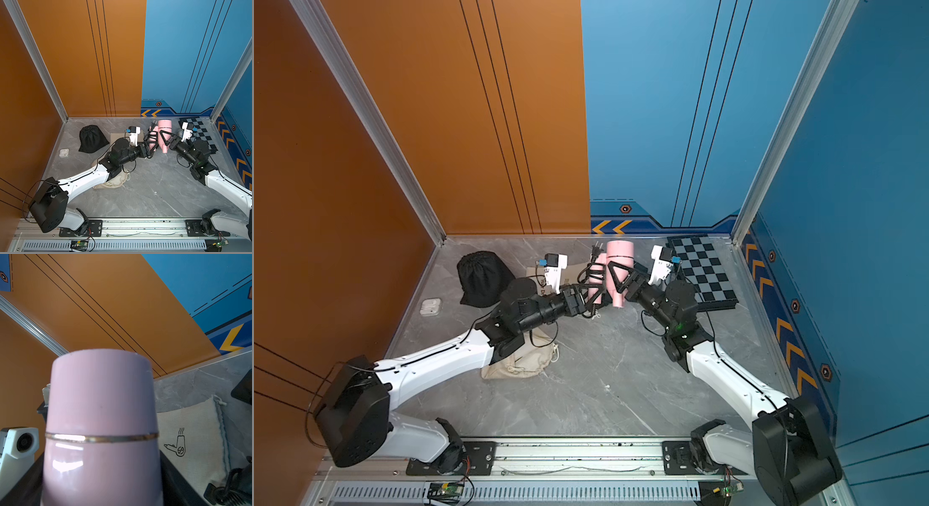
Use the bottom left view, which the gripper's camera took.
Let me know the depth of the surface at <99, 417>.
approximately 2.4 inches

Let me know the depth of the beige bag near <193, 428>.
approximately 15.6 inches

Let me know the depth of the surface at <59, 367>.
approximately 2.7 inches

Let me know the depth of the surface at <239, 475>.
approximately 10.3 inches

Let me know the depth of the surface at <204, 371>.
approximately 19.5 inches

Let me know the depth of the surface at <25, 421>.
approximately 24.3 inches

